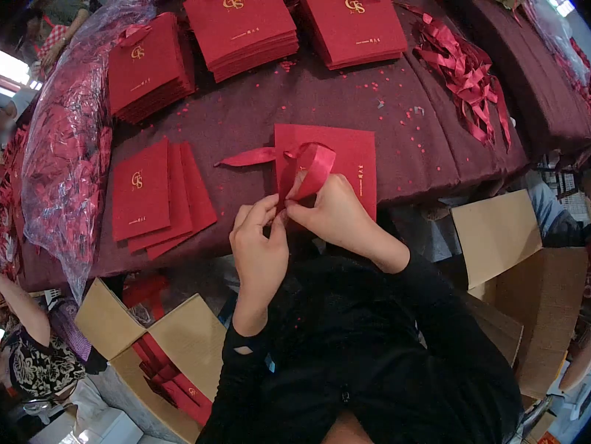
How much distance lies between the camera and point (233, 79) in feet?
1.013

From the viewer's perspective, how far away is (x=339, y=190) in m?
0.229

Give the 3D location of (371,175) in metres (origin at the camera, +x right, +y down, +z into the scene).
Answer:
(0.103, -0.063, 0.292)

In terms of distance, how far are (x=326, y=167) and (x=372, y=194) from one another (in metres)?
0.109

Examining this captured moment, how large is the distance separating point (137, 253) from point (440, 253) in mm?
1276

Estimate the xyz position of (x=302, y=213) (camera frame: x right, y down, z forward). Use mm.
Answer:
(8, -9, 246)

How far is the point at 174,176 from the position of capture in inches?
11.70

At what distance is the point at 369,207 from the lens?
0.293 m

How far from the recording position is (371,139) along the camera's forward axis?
294 mm

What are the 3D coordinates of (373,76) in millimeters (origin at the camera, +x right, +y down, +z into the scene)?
(123, -234, 295)

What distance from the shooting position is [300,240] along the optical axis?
36.4cm

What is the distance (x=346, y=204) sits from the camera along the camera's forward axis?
9.03 inches

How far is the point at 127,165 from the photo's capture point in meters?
0.302

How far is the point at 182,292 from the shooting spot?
1077mm
